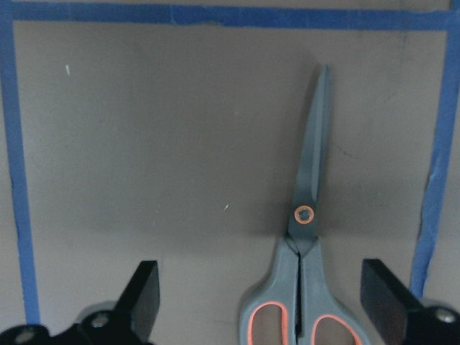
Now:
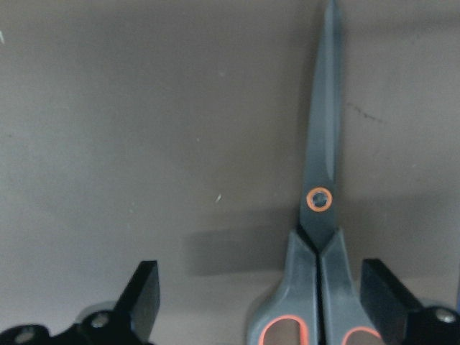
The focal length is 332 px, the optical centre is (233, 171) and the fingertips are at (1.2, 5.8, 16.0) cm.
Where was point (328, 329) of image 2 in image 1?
[304, 314]
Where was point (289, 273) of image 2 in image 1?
[277, 269]
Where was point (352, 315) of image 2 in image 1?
[323, 305]
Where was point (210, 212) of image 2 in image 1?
[218, 218]
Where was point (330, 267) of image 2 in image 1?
[308, 267]
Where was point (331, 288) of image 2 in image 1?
[308, 283]
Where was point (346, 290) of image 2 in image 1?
[320, 285]
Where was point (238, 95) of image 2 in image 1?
[248, 129]
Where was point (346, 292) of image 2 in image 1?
[319, 287]
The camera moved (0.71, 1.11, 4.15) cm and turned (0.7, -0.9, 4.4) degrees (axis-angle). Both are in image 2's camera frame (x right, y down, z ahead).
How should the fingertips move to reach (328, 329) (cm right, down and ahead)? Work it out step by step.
In image 1: (304, 314)
Lens distortion: small
With the camera's turn undone = (304, 314) rotated by (-0.7, 0.9, -4.4) degrees = (321, 313)
Shift in y = 313 - 329 = -16 px
Pixels from centre = 313 - 171 = 142 px
Depth = (focal length × move down - pixels from centre × move ahead) / shift = (332 × 1.11 - 142 × 4.15) / (-16) = (368.52 - 589.3) / (-16) = -220.78 / (-16) = 13.8 cm
Right of the camera = (x - centre x) × depth / focal length = (328 - 233) × 13.8 / 332 = 3.9 cm
Down from the camera = (y - centre y) × depth / focal length = (329 - 171) × 13.8 / 332 = 6.6 cm
Offset = (right, down, depth) - fingertips = (3.9, 6.6, 13.8) - (1.2, 5.8, 16.0) = (2.7, 0.8, -2.2) cm
Between the fingers? maybe
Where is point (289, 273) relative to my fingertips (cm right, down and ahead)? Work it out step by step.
In image 1: (277, 269)
Lens distortion: small
With the camera's turn undone = (277, 269) rotated by (-0.7, 0.9, -4.4) degrees = (290, 270)
Shift in y = 270 - 273 = -3 px, too small to triangulate
Depth ≈ 14.6 cm
Right of the camera = (x - centre x) × depth / focal length = (289 - 233) × 14.6 / 332 = 2.5 cm
Down from the camera = (y - centre y) × depth / focal length = (273 - 171) × 14.6 / 332 = 4.5 cm
Offset = (right, down, depth) - fingertips = (2.5, 4.5, 14.6) - (1.2, 5.8, 16.0) = (1.3, -1.3, -1.4) cm
Between the fingers? maybe
